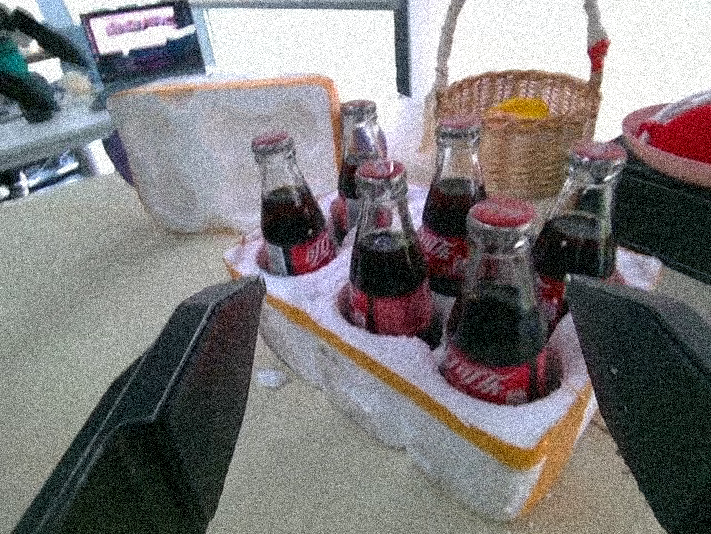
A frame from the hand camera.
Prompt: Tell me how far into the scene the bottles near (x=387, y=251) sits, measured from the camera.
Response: 23.9 cm

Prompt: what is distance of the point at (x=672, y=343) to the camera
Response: 6.6 cm

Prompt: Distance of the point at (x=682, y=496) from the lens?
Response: 6.4 cm

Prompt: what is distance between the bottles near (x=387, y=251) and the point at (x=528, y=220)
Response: 8.4 cm

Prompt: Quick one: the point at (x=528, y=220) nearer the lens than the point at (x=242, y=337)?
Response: no

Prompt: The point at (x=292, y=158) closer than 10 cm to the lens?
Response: no

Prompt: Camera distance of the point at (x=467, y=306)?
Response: 19.7 cm

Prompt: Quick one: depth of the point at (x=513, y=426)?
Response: 19.1 cm

